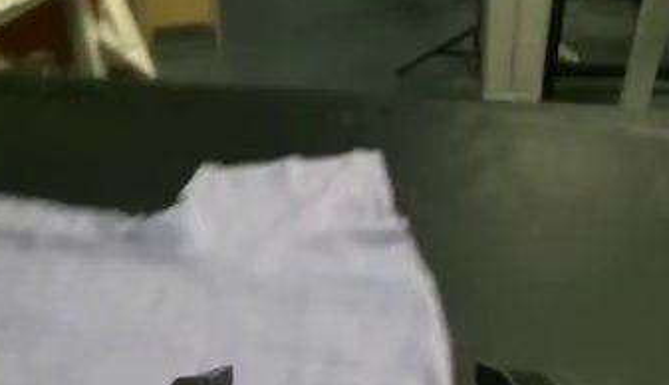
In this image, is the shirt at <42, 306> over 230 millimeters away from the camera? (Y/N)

Y

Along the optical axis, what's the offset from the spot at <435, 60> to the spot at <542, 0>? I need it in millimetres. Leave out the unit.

-1416

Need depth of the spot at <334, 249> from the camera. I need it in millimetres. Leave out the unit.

451

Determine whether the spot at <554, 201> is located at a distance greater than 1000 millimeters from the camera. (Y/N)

N

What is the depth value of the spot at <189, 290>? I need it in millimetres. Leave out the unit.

425

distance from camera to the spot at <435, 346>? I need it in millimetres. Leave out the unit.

374

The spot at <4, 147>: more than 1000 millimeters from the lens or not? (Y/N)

N

